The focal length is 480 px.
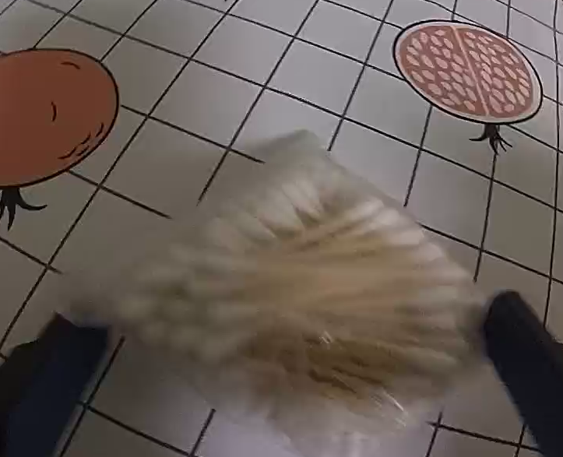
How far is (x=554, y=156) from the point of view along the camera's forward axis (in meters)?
0.171

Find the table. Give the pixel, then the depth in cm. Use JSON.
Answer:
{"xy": [373, 1], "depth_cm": 19.3}

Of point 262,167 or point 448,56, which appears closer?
point 262,167

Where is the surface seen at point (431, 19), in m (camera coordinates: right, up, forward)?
(0.068, 0.093, 0.193)

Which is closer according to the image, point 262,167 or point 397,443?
point 397,443

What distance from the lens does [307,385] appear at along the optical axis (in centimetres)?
10.3

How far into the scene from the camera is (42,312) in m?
0.120

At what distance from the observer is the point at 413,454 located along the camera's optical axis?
4.67 inches

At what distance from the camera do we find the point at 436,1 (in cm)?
20.1

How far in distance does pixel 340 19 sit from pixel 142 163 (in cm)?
10.4

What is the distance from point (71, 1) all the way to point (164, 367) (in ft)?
0.486

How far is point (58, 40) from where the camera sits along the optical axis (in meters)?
0.159

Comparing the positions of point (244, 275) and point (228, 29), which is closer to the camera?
point (244, 275)

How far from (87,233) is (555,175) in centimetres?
17.0

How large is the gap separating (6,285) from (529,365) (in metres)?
0.132

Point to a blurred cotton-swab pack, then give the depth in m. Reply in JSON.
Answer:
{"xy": [303, 297], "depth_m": 0.102}

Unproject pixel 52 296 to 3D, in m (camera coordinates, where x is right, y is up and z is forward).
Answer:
(-0.063, -0.020, 0.122)

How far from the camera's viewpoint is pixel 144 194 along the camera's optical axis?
0.457 feet

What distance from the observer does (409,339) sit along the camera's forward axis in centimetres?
10.4
